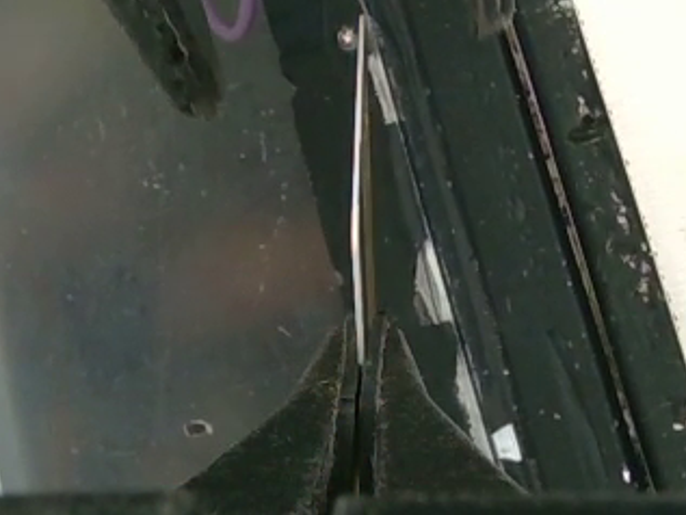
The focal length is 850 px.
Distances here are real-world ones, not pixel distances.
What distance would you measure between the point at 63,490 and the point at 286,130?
0.328 m

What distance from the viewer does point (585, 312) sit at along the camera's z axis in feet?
1.139

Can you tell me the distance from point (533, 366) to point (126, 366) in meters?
0.293

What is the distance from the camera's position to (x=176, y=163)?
0.510 meters

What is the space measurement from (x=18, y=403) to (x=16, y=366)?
0.089 ft

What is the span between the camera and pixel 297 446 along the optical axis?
92mm

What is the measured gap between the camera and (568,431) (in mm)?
354

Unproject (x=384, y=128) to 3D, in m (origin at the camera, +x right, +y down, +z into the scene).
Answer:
(0.020, -0.062, 0.405)

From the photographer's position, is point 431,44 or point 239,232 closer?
point 431,44

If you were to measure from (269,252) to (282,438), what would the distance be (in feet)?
1.215

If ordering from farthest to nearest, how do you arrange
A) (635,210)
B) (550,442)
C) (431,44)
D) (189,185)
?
(189,185)
(431,44)
(550,442)
(635,210)

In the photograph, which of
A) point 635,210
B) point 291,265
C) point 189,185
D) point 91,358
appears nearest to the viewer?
point 635,210

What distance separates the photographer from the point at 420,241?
1.299 ft

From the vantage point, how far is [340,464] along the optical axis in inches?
3.49

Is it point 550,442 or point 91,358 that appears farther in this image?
point 91,358

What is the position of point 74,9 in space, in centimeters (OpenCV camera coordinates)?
(-17.7, -16.5, 57.1)

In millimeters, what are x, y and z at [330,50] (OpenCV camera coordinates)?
(-6, -104, 424)

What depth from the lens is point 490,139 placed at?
369mm

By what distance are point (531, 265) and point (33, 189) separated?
39.8 cm

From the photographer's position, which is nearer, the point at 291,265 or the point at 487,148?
the point at 487,148

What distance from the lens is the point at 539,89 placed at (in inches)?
13.98

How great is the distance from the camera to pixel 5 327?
2.144 feet

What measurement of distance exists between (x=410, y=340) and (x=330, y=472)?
12.58 inches
